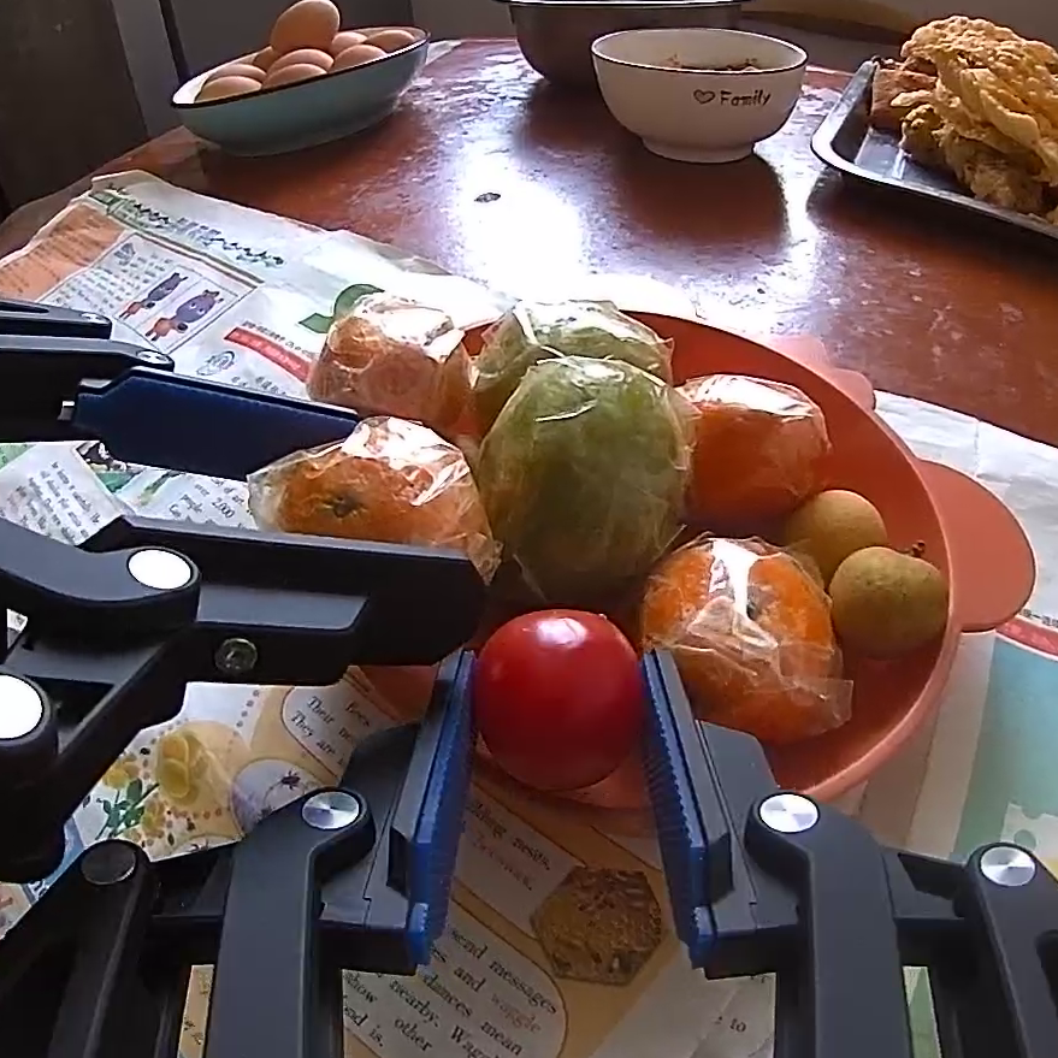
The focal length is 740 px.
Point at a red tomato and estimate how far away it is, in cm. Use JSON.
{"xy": [556, 698], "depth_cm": 10.9}
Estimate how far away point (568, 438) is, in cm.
14.1
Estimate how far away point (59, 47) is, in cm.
65.5
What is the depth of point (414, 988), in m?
0.11
